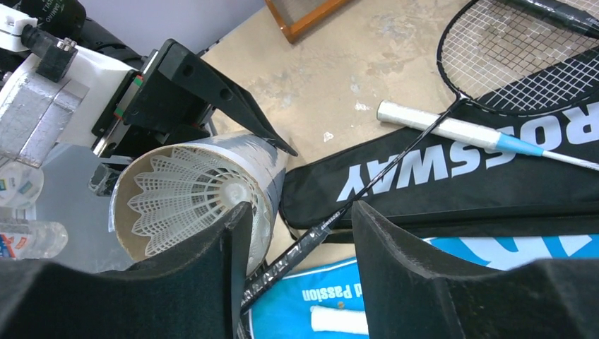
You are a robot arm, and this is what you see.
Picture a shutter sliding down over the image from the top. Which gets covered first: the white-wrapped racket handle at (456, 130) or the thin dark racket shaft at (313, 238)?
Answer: The white-wrapped racket handle.
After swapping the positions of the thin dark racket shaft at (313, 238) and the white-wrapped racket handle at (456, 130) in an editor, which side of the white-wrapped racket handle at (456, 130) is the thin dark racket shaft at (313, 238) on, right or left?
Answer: Right.
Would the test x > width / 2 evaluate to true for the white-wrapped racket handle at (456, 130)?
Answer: Yes.
